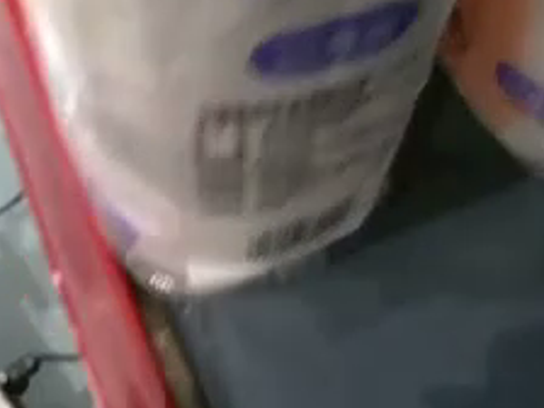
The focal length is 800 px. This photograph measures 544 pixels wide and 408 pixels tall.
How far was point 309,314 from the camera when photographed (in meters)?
0.217

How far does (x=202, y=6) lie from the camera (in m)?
0.098

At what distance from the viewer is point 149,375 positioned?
208 millimetres

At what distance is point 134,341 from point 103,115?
0.317 ft

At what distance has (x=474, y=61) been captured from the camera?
210 mm

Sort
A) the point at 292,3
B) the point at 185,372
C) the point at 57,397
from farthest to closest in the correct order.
the point at 57,397
the point at 185,372
the point at 292,3

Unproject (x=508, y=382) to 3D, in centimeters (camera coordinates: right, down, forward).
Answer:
(5.8, 4.4, 21.1)

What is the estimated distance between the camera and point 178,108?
0.392 ft

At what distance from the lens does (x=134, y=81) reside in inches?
4.50

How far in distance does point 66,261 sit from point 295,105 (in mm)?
129

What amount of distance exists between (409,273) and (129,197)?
90 millimetres

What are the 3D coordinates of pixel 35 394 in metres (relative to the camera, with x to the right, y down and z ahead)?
(-0.281, 0.225, 0.931)

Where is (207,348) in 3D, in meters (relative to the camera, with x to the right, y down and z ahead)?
(-0.018, 0.038, 0.213)

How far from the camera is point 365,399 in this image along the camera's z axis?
0.690 ft

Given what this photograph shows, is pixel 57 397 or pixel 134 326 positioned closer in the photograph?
pixel 134 326

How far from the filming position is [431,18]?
0.126 m

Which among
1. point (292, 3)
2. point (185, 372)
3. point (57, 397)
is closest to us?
point (292, 3)

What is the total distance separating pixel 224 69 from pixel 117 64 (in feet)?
0.051

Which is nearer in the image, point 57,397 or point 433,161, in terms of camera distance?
point 433,161

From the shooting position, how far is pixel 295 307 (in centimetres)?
21.7

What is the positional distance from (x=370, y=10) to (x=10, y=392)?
0.897 m

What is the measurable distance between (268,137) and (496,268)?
11.0cm
